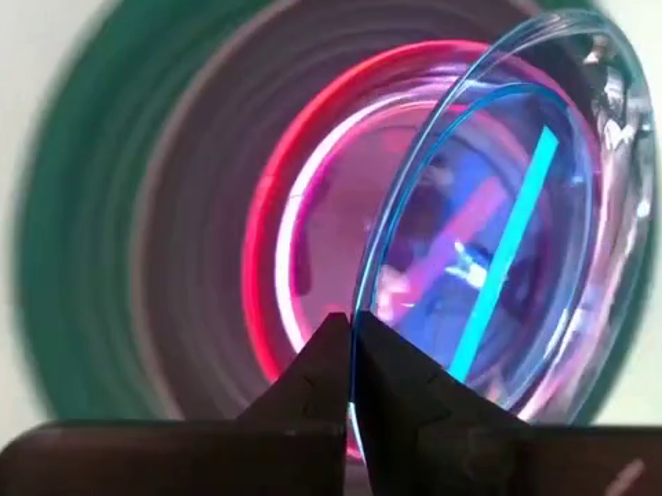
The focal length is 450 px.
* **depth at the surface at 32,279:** 5 inches
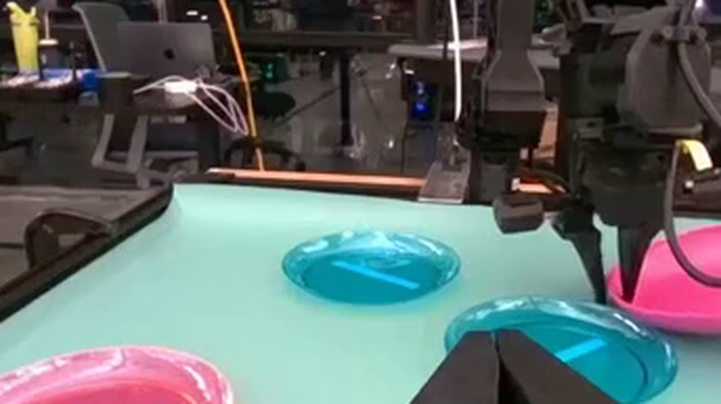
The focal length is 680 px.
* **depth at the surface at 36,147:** 146 inches
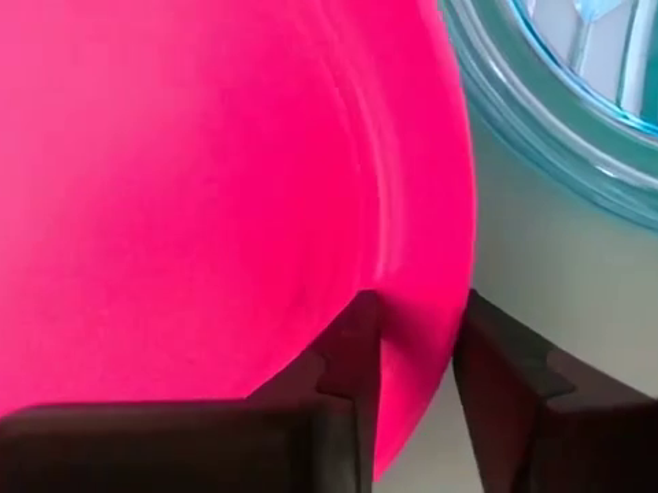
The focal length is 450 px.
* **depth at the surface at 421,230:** 4 inches
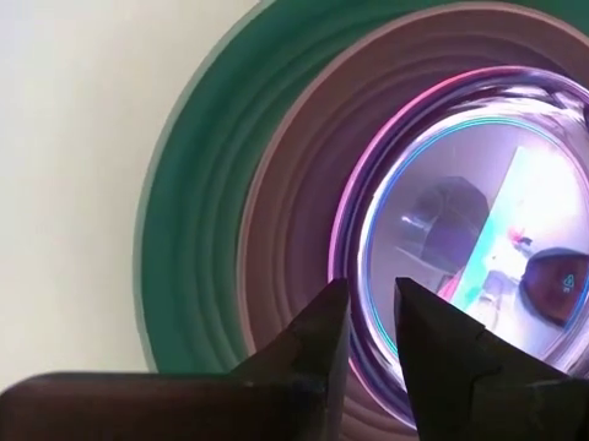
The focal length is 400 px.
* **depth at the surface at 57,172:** 6 inches
